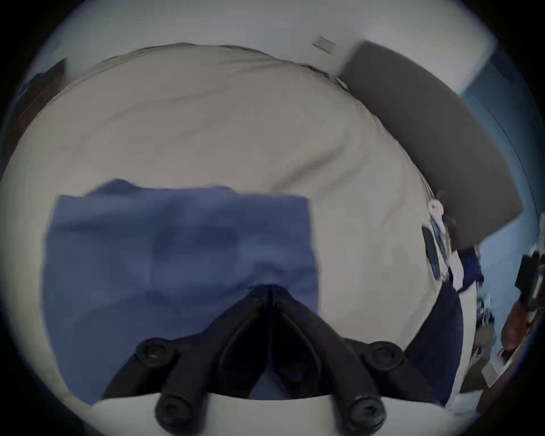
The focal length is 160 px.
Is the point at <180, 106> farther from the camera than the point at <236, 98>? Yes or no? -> No.
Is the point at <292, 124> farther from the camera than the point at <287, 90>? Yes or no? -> No.
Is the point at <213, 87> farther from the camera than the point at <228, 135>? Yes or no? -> Yes.
